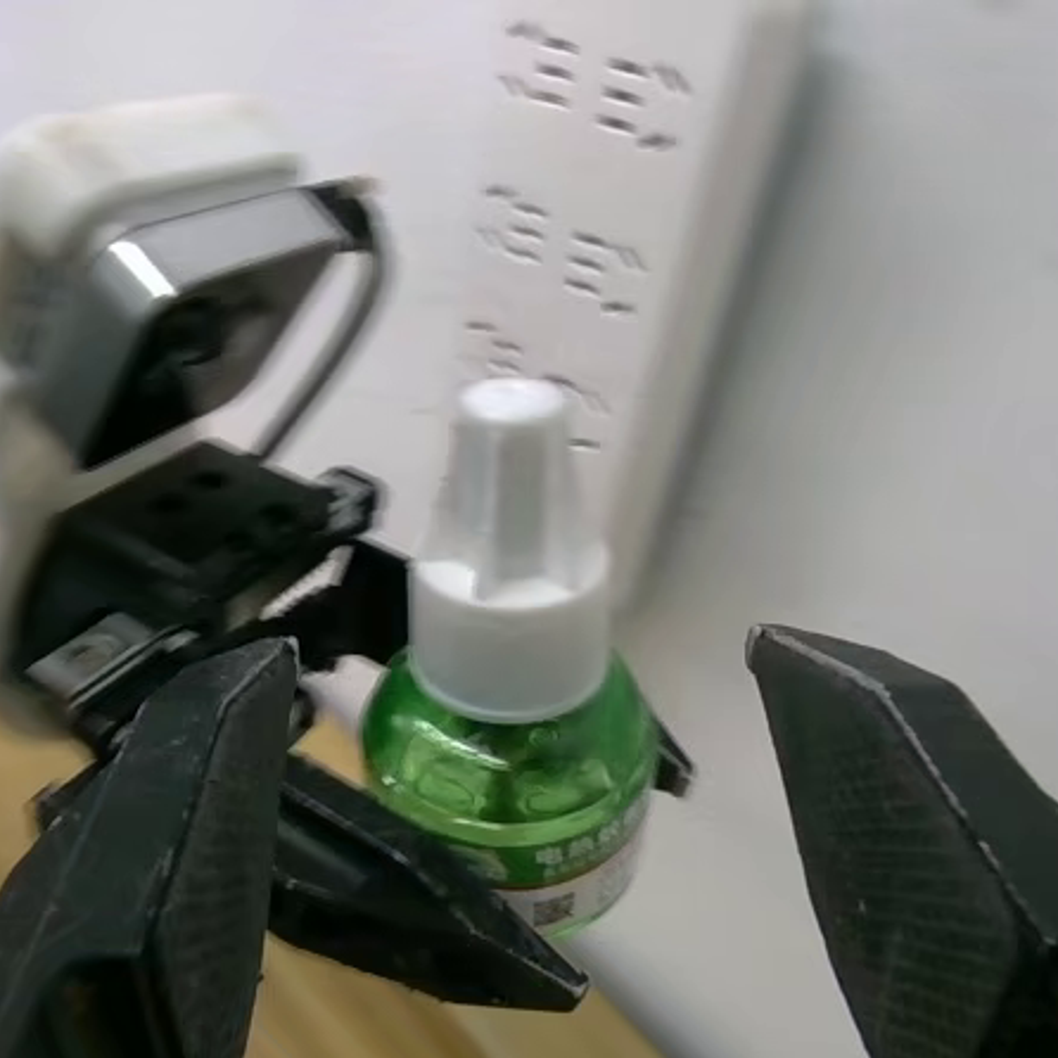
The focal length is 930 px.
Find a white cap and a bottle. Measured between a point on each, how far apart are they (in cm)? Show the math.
White cap: pixel (508, 575), depth ≈ 12.3 cm
Bottle: pixel (508, 734), depth ≈ 12.7 cm
Gap in the image plane ≈ 2.2 cm
Depth gap = 12.7 − 12.3 = 0.4 cm
Total distance = √(gap in the image plane² + depth gap²) = √(2.2² + 0.4²) = 2.2 cm
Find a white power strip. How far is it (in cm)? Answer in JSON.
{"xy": [641, 107], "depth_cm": 22.3}
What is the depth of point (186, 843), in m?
0.07
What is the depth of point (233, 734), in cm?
7.8
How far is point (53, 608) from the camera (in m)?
0.15
